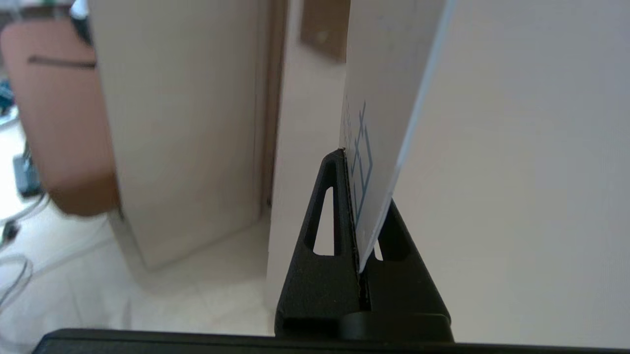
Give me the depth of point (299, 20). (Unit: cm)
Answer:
about 36.8 cm
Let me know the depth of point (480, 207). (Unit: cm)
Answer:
about 36.0 cm
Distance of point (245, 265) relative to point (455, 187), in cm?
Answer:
about 87.1 cm
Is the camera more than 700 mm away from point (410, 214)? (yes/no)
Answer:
no
